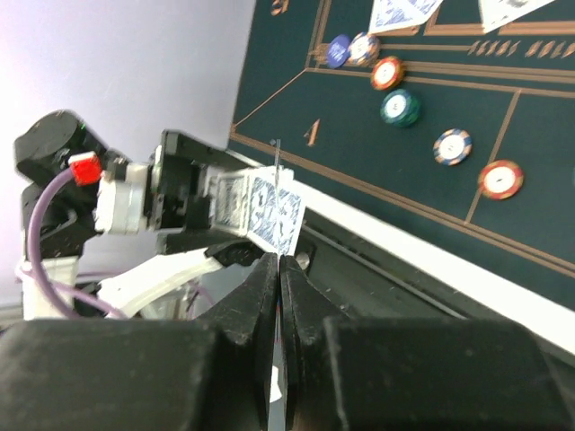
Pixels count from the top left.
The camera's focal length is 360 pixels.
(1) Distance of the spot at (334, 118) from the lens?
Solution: Its depth is about 55.9 centimeters.
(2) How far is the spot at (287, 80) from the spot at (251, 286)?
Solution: Somewhere around 61.0 centimeters.
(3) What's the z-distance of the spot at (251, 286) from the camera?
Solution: Depth: 10.1 centimeters.
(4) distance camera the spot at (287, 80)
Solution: It's roughly 64.9 centimeters from the lens.
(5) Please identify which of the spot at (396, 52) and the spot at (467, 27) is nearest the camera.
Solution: The spot at (467, 27), it seems.
